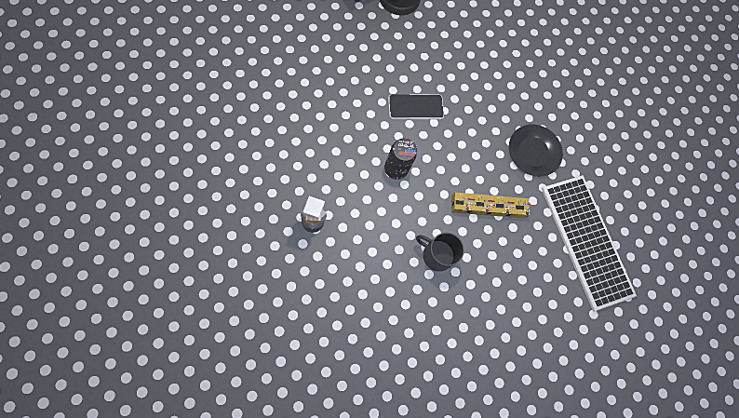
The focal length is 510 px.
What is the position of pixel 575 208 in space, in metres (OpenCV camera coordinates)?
(0.574, -0.003, 1.413)

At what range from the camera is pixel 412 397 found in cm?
125.0

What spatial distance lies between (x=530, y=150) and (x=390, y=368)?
72.3 centimetres

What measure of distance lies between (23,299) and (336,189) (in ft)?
2.624

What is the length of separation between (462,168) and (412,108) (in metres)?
0.223

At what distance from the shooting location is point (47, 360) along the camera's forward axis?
46.73 inches

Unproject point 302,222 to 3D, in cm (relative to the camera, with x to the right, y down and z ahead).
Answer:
(-16.9, 3.3, 129.3)

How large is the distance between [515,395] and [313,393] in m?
0.504

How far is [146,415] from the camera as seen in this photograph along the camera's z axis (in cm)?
117.8

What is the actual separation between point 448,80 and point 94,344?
1.164m

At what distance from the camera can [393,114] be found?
1436 millimetres

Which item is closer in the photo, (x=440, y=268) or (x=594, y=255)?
(x=440, y=268)

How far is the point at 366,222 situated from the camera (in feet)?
4.443

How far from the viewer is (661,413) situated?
1.301m

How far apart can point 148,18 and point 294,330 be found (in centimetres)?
97.2

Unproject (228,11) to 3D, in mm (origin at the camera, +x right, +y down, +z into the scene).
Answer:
(-411, -576, 1478)

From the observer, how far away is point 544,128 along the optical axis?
1.467 meters

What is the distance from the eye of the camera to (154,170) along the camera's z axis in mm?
1332

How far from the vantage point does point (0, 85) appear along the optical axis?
1.349 meters
